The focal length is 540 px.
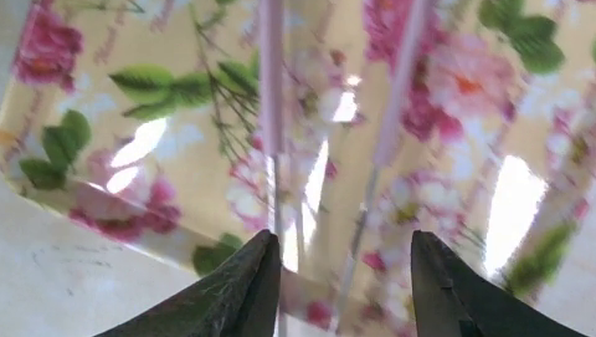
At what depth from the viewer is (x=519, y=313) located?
0.09 meters

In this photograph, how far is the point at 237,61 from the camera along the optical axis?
8.20 inches

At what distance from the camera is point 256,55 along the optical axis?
20.7 centimetres

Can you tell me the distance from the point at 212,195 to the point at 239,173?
0.01m

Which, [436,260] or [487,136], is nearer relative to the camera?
[436,260]

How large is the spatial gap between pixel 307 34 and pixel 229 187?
66 millimetres

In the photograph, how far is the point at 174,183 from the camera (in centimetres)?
21.9

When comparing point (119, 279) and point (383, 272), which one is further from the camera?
point (119, 279)

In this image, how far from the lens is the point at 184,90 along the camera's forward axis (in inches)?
8.42

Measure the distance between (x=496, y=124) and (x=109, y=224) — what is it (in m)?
0.15

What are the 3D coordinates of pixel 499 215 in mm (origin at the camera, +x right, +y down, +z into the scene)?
(77, 18, 196)

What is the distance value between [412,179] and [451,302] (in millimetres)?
113

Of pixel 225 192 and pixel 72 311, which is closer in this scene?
pixel 225 192

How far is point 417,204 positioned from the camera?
7.93 inches

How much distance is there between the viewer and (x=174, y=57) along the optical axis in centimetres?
21.3

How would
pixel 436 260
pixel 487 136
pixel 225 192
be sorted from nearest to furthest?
pixel 436 260
pixel 487 136
pixel 225 192

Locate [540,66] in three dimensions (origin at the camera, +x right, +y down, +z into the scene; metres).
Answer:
(0.089, -0.037, 0.188)

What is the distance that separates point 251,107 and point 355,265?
7.3 centimetres

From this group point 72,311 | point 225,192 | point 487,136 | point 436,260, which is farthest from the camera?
point 72,311

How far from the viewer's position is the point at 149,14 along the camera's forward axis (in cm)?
21.4

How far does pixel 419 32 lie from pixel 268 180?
0.08m

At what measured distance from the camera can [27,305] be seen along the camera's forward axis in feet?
0.79

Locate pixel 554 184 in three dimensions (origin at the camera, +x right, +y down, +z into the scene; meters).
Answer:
(0.096, 0.006, 0.190)
